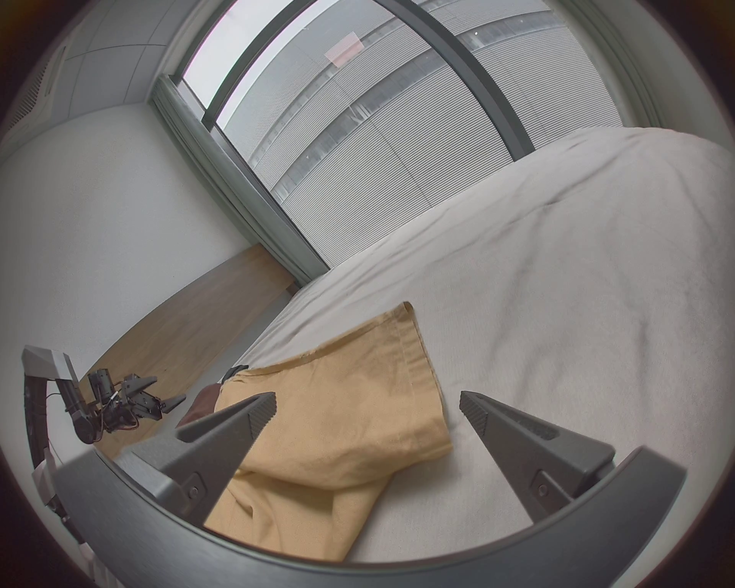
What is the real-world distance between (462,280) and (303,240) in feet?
4.073

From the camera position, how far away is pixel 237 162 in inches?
43.90

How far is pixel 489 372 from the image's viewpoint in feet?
0.457

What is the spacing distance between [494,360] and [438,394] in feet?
0.182

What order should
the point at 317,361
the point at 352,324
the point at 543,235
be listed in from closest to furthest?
the point at 543,235, the point at 317,361, the point at 352,324

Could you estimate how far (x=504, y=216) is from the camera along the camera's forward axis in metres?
0.334

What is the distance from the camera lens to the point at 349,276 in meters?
0.759

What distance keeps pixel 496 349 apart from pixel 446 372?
50 millimetres

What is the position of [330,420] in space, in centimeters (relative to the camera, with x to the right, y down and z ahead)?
(-4.0, 13.8, 19.1)

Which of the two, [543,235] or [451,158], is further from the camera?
[451,158]

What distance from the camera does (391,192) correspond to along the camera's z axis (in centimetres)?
106.0

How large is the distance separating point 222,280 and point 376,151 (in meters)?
1.156

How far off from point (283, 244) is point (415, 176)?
3.045 ft

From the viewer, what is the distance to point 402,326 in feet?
0.879

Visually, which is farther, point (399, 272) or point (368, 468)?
point (399, 272)

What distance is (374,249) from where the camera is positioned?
2.965 ft

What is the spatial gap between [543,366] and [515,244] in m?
0.206

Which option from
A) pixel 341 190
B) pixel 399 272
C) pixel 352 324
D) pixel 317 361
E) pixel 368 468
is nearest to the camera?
pixel 368 468

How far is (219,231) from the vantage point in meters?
1.174

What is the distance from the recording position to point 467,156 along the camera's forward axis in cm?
85.4

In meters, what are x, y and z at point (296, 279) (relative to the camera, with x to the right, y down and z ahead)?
(-0.527, -0.113, 1.418)

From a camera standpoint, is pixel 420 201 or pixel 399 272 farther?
pixel 420 201

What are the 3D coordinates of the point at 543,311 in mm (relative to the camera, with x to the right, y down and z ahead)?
(159, 16, 141)
